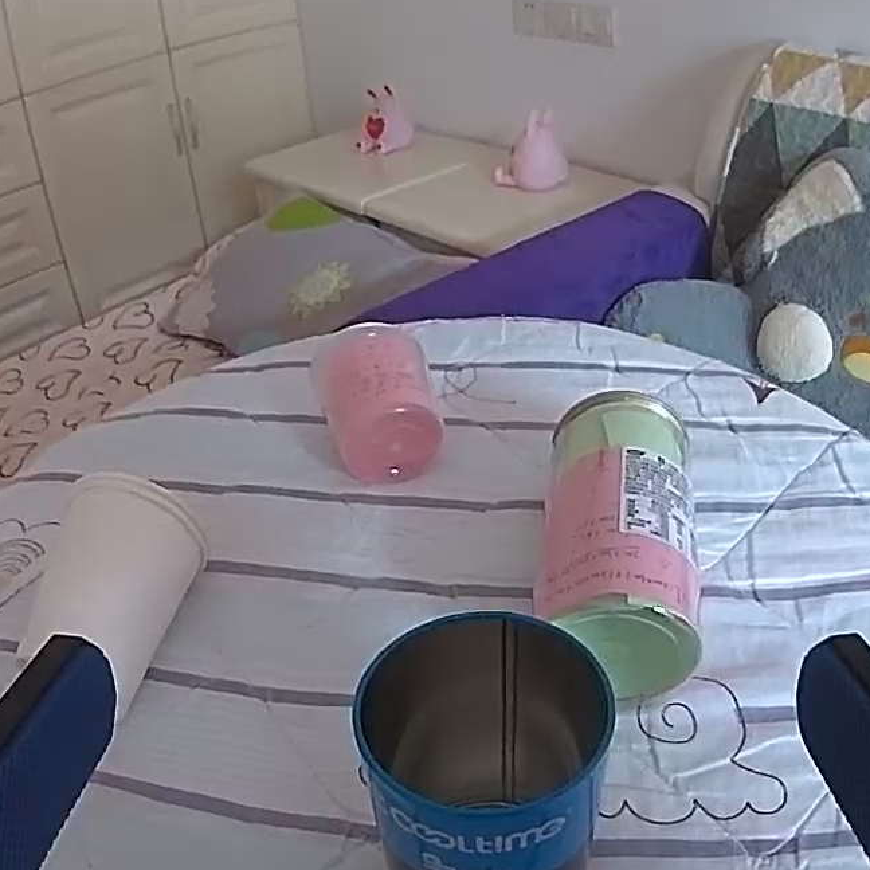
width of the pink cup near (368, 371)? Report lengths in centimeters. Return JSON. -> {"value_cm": 5.7}
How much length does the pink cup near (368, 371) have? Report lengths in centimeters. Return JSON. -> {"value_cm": 8.6}
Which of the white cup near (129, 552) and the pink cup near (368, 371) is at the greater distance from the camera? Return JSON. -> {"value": "pink cup"}
